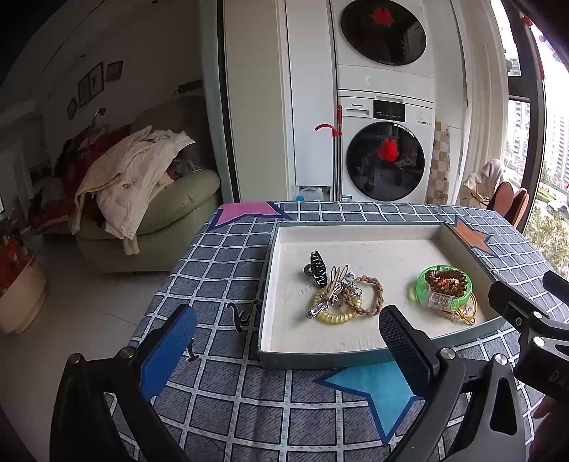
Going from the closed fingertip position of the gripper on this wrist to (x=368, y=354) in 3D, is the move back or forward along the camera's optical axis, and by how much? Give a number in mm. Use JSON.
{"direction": "forward", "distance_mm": 22}

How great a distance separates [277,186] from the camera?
106.0cm

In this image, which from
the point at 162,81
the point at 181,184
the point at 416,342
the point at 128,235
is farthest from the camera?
the point at 162,81

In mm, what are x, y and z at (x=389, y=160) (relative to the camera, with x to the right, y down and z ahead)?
(599, -481, 1119)

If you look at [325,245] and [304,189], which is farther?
[304,189]

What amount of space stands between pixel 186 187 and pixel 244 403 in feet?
2.920

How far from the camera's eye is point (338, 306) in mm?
222

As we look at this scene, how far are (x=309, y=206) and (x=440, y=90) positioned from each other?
1.414 metres

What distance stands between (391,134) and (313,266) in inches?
45.62

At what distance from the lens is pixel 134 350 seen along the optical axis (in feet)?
0.200

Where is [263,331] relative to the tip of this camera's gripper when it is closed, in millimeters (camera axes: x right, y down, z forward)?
(-20, 42, 50)

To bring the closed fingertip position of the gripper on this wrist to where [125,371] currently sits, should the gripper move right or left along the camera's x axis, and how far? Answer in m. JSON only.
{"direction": "left", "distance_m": 0.055}

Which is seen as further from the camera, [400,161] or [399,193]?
[399,193]

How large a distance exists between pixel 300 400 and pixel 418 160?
136.7cm

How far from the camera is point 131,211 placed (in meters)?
0.745

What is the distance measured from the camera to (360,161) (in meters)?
1.161

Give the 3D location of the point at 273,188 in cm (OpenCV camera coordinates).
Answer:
(-6.6, -27.0, 106.7)

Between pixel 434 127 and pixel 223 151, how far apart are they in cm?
121.4

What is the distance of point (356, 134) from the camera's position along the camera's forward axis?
3.549 feet

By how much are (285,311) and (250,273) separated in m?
0.083

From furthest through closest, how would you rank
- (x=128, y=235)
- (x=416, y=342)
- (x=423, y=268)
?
1. (x=128, y=235)
2. (x=423, y=268)
3. (x=416, y=342)

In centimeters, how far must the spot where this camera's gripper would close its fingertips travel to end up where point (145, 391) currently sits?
9.5

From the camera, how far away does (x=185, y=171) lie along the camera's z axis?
0.983 metres

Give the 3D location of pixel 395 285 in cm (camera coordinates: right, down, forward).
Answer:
(13.5, 5.3, 24.7)

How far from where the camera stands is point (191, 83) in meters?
1.419

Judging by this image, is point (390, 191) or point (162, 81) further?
point (162, 81)

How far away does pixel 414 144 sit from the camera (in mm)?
1036
